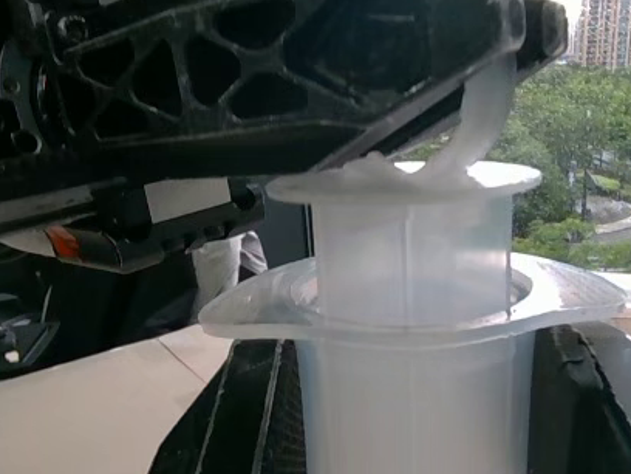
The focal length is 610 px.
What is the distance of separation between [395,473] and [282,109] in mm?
48

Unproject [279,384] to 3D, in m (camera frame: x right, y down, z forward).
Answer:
(-0.005, 0.019, 0.078)

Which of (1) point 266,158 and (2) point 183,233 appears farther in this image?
(2) point 183,233

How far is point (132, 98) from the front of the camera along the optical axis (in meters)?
0.084

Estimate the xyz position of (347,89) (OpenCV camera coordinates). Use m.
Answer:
(0.004, -0.016, 0.069)

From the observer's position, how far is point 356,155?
0.068 metres

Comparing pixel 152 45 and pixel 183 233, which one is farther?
pixel 183 233

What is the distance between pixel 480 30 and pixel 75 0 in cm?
6.8

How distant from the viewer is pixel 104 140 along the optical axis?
91 mm

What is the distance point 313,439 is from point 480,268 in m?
0.034

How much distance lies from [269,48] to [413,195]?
0.074 ft

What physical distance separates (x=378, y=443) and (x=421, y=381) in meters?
0.011

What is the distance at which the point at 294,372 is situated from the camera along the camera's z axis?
8.5 centimetres

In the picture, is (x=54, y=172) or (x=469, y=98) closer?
(x=469, y=98)

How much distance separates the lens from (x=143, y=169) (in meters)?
0.093

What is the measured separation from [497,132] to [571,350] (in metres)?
0.029

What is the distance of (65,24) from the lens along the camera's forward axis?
9.6cm

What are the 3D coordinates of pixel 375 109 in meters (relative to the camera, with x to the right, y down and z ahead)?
(0.007, -0.014, 0.069)

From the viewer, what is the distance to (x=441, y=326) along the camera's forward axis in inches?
2.90

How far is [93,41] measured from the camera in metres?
0.090

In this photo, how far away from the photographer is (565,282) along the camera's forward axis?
0.086 metres
